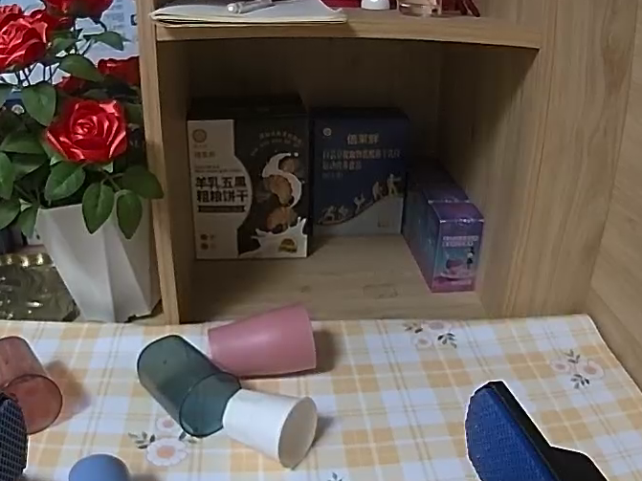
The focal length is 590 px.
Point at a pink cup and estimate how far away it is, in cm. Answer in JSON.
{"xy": [275, 342], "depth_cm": 60.2}
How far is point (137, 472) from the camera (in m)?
0.51
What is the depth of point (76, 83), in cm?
57.8
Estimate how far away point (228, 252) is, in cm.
91.7
